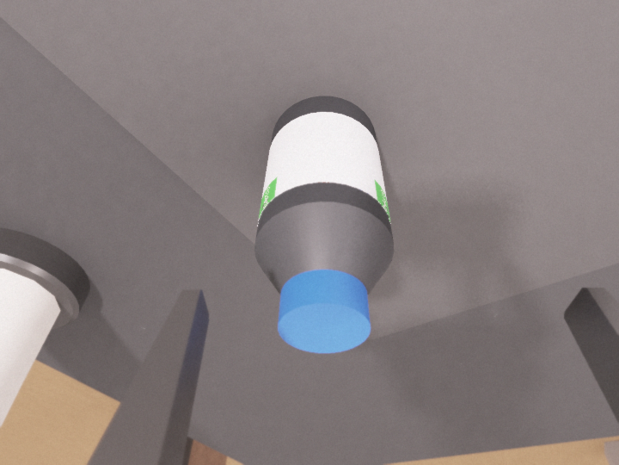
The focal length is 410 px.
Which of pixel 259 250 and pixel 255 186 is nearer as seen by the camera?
pixel 259 250

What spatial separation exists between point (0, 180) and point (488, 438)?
22.07 inches

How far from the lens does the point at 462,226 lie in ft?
0.812

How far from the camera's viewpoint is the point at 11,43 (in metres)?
0.179

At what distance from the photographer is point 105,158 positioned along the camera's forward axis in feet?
0.725

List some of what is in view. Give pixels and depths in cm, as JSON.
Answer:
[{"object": "bottle", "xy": [324, 223], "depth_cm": 13.6}]

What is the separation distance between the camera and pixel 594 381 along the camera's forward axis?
39.1 centimetres

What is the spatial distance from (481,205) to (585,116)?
0.065 metres

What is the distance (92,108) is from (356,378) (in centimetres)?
32.2

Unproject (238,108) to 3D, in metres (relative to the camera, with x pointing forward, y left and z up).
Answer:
(0.196, 0.034, 0.059)

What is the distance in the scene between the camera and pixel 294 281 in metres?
0.133

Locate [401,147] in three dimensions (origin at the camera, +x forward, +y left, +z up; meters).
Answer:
(0.209, -0.047, 0.043)

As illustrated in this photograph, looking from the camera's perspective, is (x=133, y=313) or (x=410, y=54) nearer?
(x=410, y=54)

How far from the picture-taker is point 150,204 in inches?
9.60

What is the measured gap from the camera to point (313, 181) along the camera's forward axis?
0.478 feet

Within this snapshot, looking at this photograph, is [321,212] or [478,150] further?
[478,150]

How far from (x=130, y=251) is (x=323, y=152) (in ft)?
0.581

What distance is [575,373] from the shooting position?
15.00 inches
